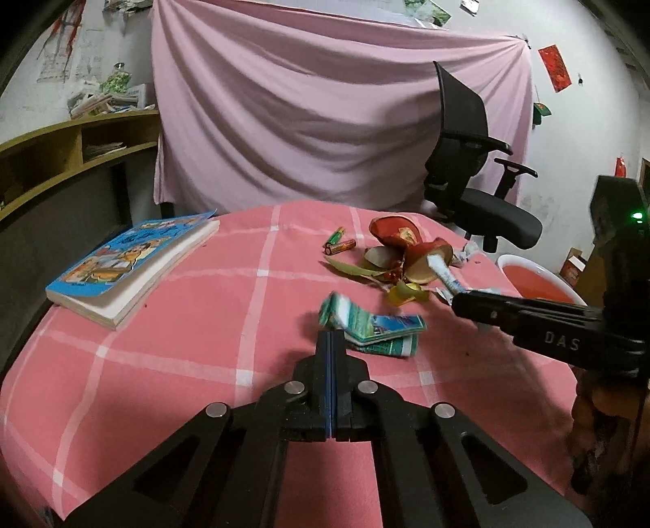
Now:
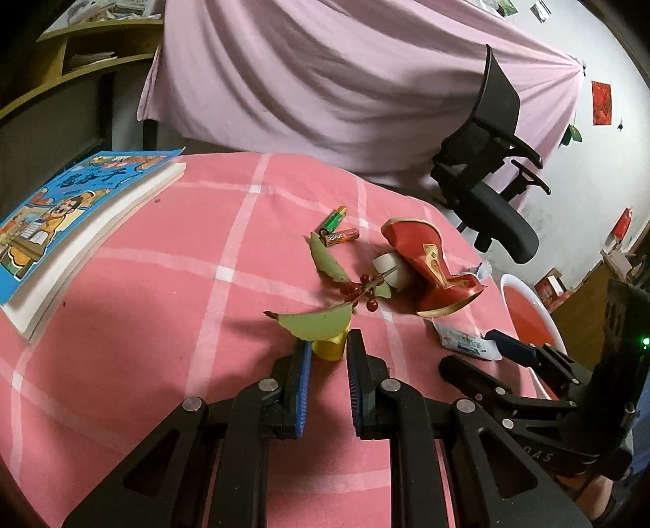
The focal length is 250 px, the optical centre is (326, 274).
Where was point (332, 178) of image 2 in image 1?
[329, 212]
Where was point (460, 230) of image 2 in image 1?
[467, 238]
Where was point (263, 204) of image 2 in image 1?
[281, 237]
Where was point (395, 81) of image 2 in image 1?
[371, 123]
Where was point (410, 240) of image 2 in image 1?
[389, 228]
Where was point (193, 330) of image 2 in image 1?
[246, 302]
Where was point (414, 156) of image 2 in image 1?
[408, 186]
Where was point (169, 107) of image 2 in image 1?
[181, 189]
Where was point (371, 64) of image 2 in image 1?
[345, 114]
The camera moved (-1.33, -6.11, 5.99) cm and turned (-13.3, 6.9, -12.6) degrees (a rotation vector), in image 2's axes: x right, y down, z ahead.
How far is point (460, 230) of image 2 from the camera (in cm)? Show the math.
In image 1: (467, 238)
Lens distortion: too large to triangulate
Estimated depth ≈ 86.8 cm
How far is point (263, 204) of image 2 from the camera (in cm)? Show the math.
In image 1: (281, 237)
Lens distortion: small
With the camera's turn undone = (281, 237) rotated by (13.3, -6.9, 12.6) degrees = (262, 159)
Shift in y = 159 - 204 = -45 px
Pixels from centre = 159 - 274 = -115 px
Depth = (focal length × move down - pixels from centre × move ahead) / shift = (250 × (-6.11) - (-115) × 5.99) / (-45) = (-1527.5 - (-688.85)) / (-45) = -838.65 / (-45) = 18.6 cm
